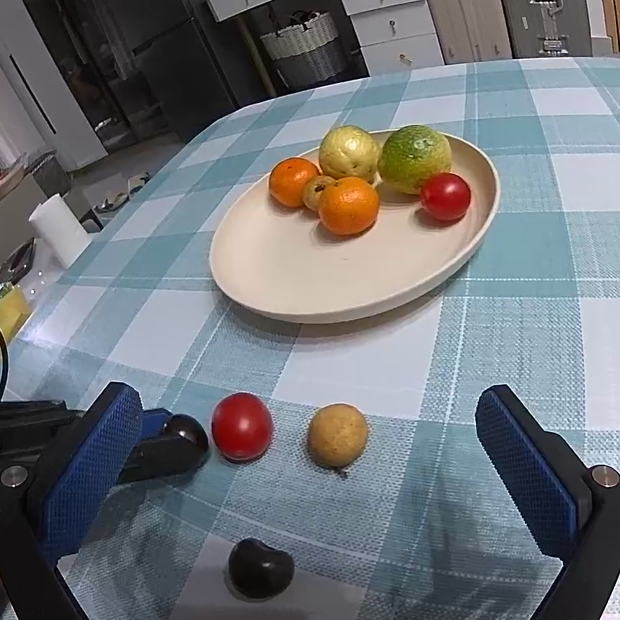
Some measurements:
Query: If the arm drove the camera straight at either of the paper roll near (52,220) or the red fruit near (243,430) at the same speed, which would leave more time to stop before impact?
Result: the paper roll
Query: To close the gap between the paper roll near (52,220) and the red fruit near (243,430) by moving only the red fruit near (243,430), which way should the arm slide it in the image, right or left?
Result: left
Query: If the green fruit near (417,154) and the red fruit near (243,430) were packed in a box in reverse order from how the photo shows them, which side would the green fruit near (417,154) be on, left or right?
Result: left
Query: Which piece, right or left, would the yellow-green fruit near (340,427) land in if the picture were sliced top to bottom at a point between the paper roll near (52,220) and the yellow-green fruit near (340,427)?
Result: right
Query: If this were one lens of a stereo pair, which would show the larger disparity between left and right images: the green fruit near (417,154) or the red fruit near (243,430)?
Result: the red fruit
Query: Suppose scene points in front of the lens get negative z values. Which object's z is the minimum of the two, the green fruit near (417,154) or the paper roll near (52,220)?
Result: the paper roll
